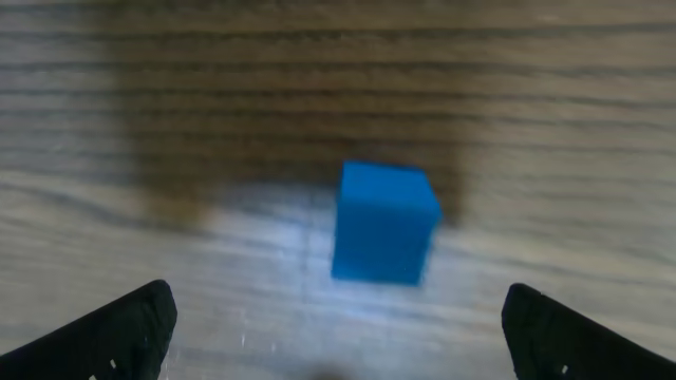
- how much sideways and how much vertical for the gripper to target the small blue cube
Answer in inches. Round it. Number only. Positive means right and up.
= (+0, +1)
